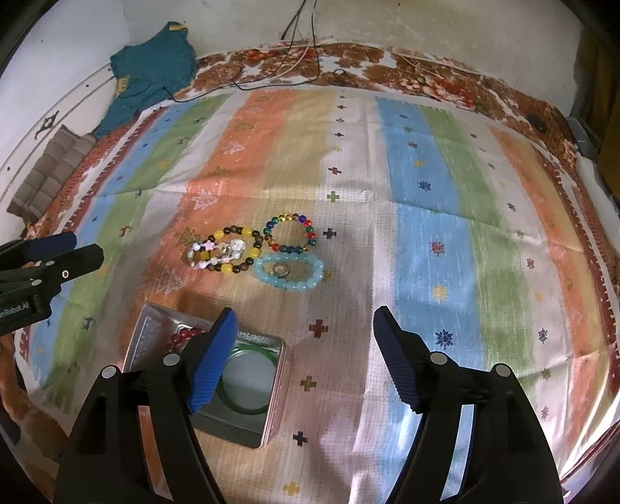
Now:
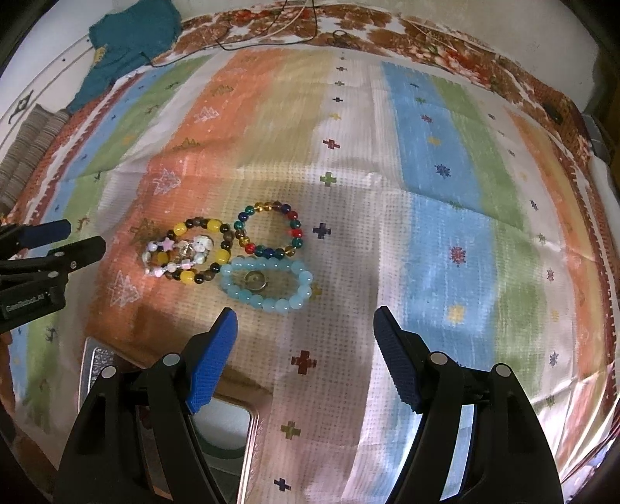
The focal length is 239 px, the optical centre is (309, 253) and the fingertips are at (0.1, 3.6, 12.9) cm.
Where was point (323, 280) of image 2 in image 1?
[331, 267]
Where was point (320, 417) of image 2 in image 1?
[332, 370]
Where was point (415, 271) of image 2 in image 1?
[403, 260]
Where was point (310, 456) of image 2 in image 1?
[325, 405]
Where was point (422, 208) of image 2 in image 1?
[406, 213]
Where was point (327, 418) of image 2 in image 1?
[338, 371]
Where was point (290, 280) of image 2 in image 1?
[307, 268]
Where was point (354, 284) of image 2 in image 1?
[355, 269]
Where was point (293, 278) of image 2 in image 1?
[309, 266]
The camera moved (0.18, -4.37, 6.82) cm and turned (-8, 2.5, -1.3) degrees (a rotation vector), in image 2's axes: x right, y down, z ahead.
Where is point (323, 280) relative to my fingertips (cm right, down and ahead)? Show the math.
Same point in image 1: (331, 267)
Lens distortion: small
With the camera's turn undone = (331, 267) rotated by (8, -2.5, 1.3) degrees = (321, 234)
Disparity in y = 234 - 280 = -46 px
Pixels from centre = 234 - 253 = -19 px
Depth = (focal length × move down - pixels from centre × move ahead) / disparity = (239 × (-4.37) - (-19) × 6.82) / (-46) = (-1044.43 - (-129.58)) / (-46) = -914.85 / (-46) = 19.9 cm
Right of the camera = (x - centre x) × depth / focal length = (323 - 309) × 19.9 / 239 = 1.2 cm
Down from the camera = (y - centre y) × depth / focal length = (280 - 253) × 19.9 / 239 = 2.2 cm
From the fingertips = (right, down, depth) - fingertips = (1.2, 2.2, 19.9) - (0.1, 3.6, 12.9) = (1.1, -1.4, 7.0) cm
Is that point where the fingertips would close? no
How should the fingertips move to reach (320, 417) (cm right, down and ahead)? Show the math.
Same point in image 1: (332, 370)
Lens distortion: too large to triangulate
Depth by eye ≈ 15.1 cm
Right of the camera ≈ 0.9 cm
Down from the camera ≈ 12.5 cm
From the fingertips = (right, down, depth) - fingertips = (0.9, 12.5, 15.1) - (0.1, 3.6, 12.9) = (0.8, 8.9, 2.2) cm
Is that point where the fingertips would close? no
